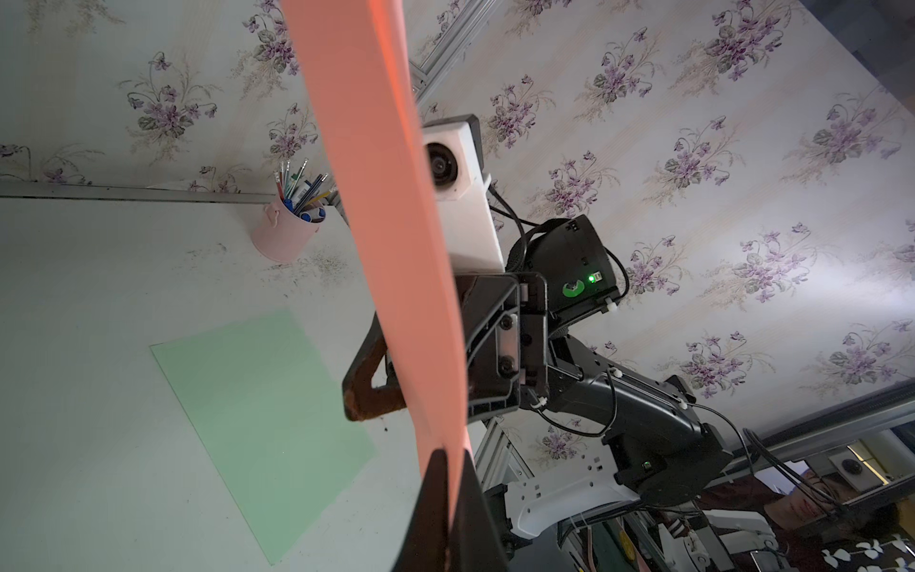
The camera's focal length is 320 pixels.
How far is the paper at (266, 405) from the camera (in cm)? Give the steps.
Real size ≈ 29.4 cm
Opposite edges: (223, 327), (324, 509)
Size in pixels = √((324 - 223)² + (509 - 327)²) = 208 px
Depth = focal length × real size / size in pixels = 320 × 29.4 / 208 = 45.2 cm
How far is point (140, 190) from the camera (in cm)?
52.6
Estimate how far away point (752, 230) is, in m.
0.603
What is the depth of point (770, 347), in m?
0.616
